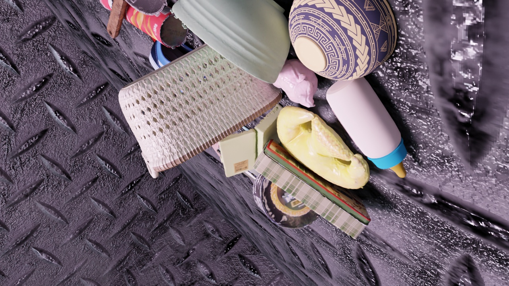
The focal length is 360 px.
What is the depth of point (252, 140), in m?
0.685
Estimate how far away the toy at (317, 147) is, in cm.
56.4
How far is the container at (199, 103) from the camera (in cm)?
58.5
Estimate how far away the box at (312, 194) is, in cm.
62.0
